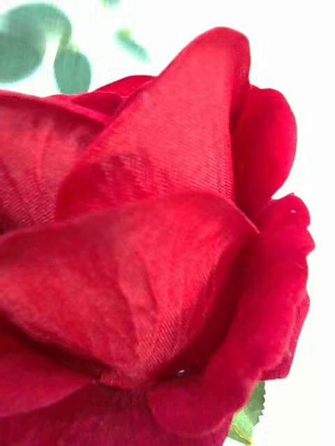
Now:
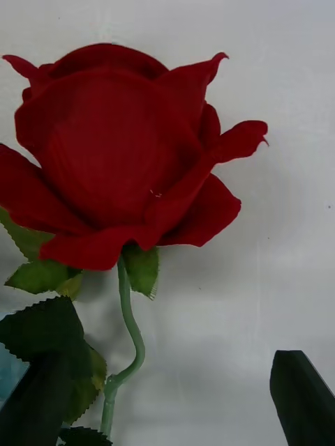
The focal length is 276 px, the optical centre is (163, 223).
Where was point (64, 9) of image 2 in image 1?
out of view
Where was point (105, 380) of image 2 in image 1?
out of view
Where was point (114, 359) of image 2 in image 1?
out of view
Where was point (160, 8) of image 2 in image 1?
out of view
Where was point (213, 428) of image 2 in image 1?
out of view
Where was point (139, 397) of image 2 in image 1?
out of view
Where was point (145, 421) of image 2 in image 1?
out of view
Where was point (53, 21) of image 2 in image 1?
out of view
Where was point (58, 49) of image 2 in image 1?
out of view
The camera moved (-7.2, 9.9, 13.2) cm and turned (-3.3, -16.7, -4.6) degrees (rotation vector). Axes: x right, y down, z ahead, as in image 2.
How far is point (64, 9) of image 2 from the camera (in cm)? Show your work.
In image 1: out of view, so can't triangulate
Depth ≈ 12.9 cm
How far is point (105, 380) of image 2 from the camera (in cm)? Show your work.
In image 1: out of view, so can't triangulate
Depth ≈ 15.0 cm
